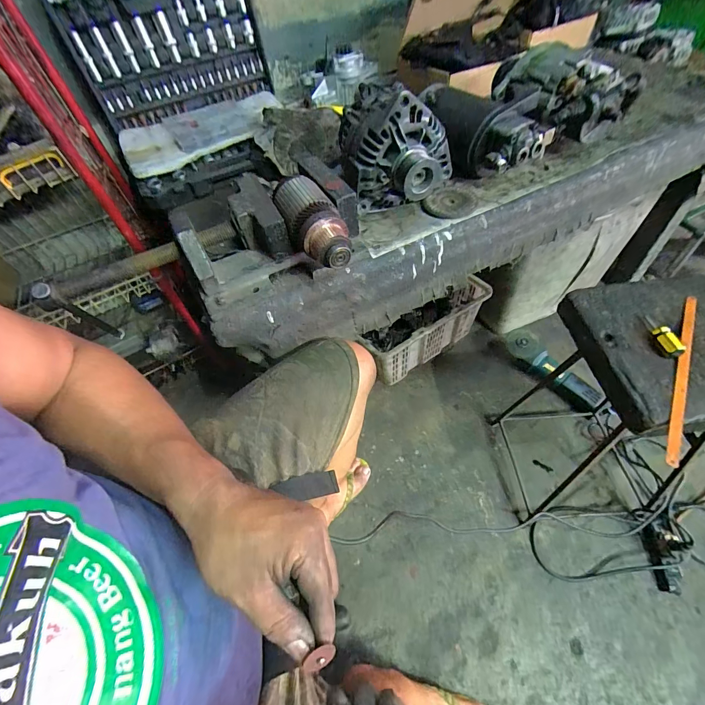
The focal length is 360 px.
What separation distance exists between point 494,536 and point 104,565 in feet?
2.582

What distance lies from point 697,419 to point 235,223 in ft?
2.138

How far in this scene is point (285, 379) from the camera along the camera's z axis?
50.0 centimetres

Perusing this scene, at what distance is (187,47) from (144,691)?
1024 millimetres

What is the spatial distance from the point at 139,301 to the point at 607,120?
1153mm

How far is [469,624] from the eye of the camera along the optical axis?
28.08 inches

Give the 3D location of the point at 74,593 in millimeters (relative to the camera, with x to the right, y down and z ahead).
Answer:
(-171, 148, 221)

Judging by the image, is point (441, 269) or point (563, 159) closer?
point (441, 269)

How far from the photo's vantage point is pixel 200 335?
0.968 meters

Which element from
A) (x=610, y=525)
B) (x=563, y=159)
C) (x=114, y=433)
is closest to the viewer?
(x=114, y=433)

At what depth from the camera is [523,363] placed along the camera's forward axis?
1011mm

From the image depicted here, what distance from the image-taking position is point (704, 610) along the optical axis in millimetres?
690

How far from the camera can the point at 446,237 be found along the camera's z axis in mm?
591

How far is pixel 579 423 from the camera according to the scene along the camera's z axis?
3.034 ft

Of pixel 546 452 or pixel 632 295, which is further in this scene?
pixel 546 452

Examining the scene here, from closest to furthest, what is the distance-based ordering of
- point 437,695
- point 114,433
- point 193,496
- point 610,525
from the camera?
point 193,496, point 114,433, point 437,695, point 610,525

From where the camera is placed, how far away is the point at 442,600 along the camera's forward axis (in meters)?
0.738

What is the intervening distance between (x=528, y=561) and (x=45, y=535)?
861mm

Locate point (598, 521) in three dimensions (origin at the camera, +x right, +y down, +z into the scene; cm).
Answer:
(54.6, 37.5, 78.8)

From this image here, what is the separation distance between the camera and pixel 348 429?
53.9cm

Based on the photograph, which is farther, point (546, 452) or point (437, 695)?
point (546, 452)

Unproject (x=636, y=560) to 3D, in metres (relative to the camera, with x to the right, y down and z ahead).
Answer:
(0.596, 0.437, 0.746)

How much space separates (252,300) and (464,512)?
692 millimetres
